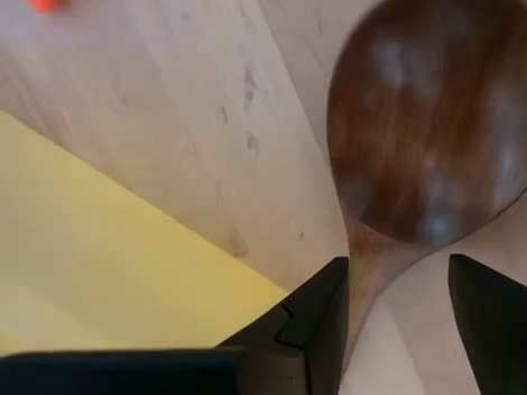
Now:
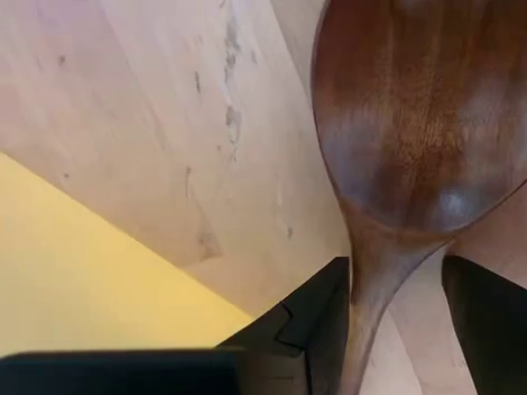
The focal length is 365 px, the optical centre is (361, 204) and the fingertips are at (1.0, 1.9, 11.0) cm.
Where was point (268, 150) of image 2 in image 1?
[281, 169]
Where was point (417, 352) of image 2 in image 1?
[416, 348]
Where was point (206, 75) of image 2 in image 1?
[231, 109]
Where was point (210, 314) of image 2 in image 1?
[246, 295]
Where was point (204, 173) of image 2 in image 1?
[232, 187]
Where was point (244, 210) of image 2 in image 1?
[264, 217]
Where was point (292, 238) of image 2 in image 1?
[303, 240]
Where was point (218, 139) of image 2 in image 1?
[241, 159]
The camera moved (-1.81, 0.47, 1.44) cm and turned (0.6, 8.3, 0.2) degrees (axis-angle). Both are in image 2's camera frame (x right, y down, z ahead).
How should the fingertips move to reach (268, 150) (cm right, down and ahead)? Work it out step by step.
Same point in image 1: (281, 169)
Lens distortion: small
Without the rotation = (281, 169) rotated by (-0.6, -8.3, -0.2) degrees = (223, 172)
Shift in x = 223 − 268 = -45 px
Pixels from centre = 223 − 361 = -138 px
Depth = (focal length × move right − pixels from centre × move ahead) / shift = (365 × (-1.81) − (-138) × 1.44) / (-45) = (-660.65 − (-198.72)) / (-45) = -461.93 / (-45) = 10.3 cm
Right of the camera = (x − centre x) × depth / focal length = (268 − 361) × 10.3 / 365 = -2.6 cm
Down from the camera = (y − centre y) × depth / focal length = (150 − 204) × 10.3 / 365 = -1.5 cm
Offset = (right, down, depth) − fingertips = (-2.6, -1.5, 10.3) − (1.0, 1.9, 11.0) = (-3.6, -3.4, -0.7) cm
Between the fingers? no
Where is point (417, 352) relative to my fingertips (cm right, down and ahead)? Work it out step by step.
Same point in image 1: (416, 348)
Lens distortion: small
Without the rotation = (416, 348) rotated by (-0.6, -8.3, -0.2) degrees = (363, 351)
Shift in x = 363 − 417 = -54 px
Pixels from centre = 363 − 361 = 2 px
Depth = (focal length × move right − pixels from centre × move ahead) / shift = (365 × (-1.81) − 2 × 1.44) / (-54) = (-660.65 − 2.88) / (-54) = -663.53 / (-54) = 12.3 cm
Right of the camera = (x − centre x) × depth / focal length = (417 − 361) × 12.3 / 365 = 1.9 cm
Down from the camera = (y − centre y) × depth / focal length = (352 − 204) × 12.3 / 365 = 5.0 cm
Offset = (right, down, depth) − fingertips = (1.9, 5.0, 12.3) − (1.0, 1.9, 11.0) = (0.9, 3.1, 1.3) cm
Between the fingers? no
